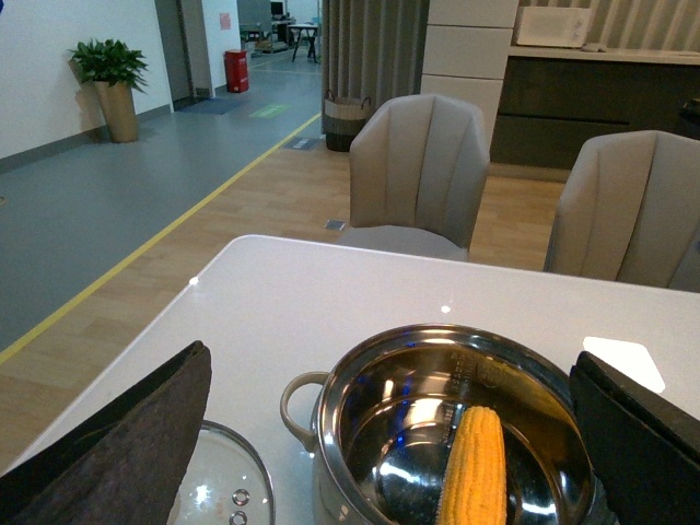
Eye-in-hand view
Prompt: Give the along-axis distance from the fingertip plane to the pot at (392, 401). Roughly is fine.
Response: 24 cm

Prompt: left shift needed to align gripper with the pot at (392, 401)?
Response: no

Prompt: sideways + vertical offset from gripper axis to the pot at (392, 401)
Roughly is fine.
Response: 4 cm to the right; 27 cm down

